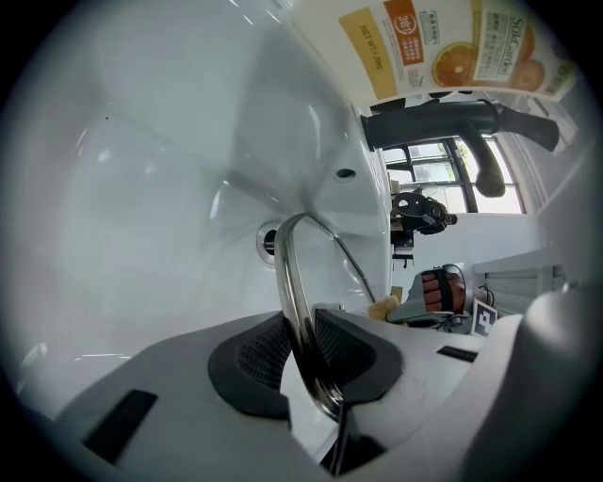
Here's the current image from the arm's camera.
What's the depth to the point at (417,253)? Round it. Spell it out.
two hundred seventy-six centimetres
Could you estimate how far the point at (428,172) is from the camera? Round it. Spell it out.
three hundred one centimetres
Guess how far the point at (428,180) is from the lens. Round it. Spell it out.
three hundred centimetres
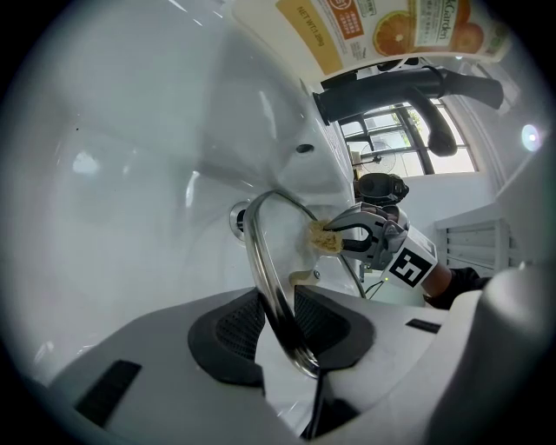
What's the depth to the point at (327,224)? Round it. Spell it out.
twenty-five centimetres
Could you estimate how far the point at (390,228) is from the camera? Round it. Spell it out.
eighteen centimetres
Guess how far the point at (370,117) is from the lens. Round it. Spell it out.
three hundred eighteen centimetres
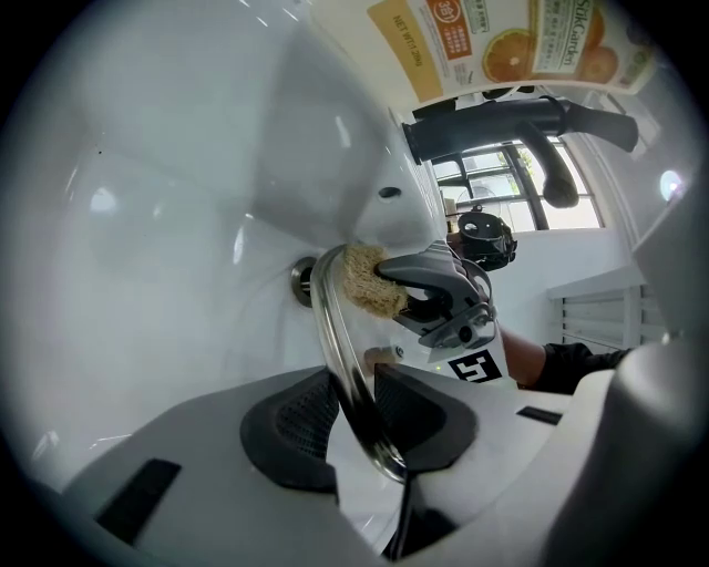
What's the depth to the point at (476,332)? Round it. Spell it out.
sixteen centimetres
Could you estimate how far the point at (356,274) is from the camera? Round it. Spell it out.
sixteen centimetres
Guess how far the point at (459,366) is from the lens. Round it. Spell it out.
eighteen centimetres
